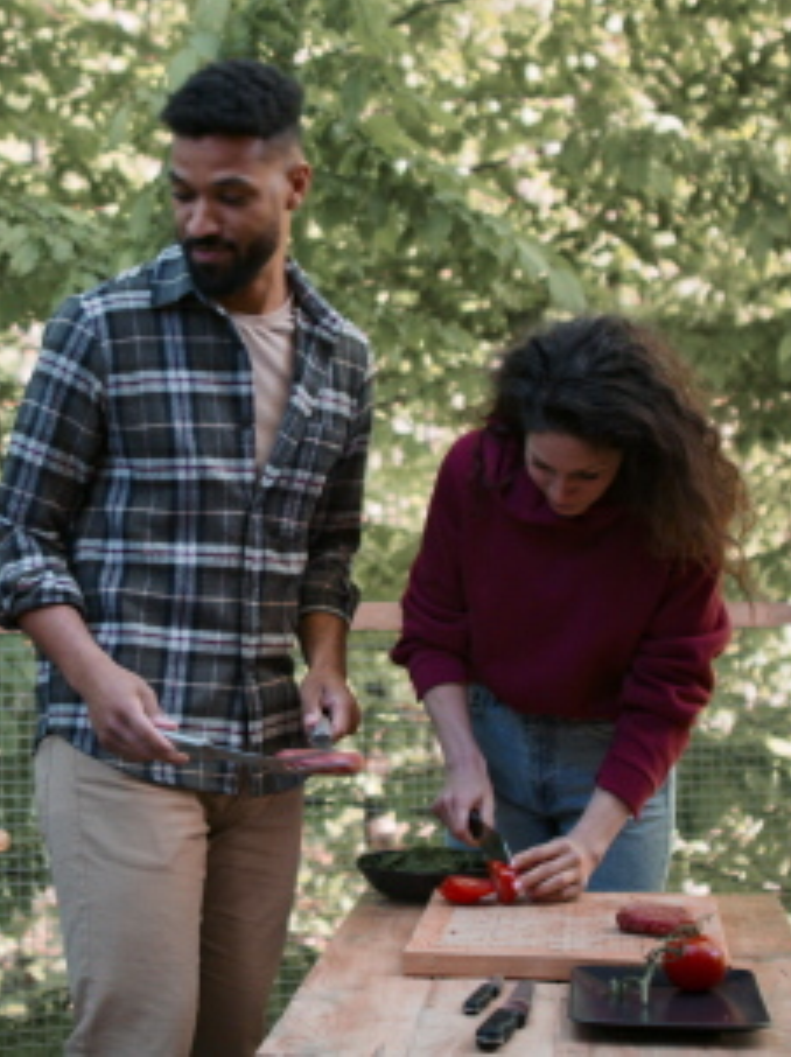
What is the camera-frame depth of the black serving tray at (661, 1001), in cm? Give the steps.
Edges: (569, 1000), (767, 1004)
Physical span across the line of sight ≈ 22.7 cm
Apparent span = √((767 − 569)² + (1004 − 1000)²) = 198 px
Focal length ≈ 2000 px
Distance from the camera = focal length × physical span ÷ apparent span = 2000 × 22.7 ÷ 198 = 229.3 cm
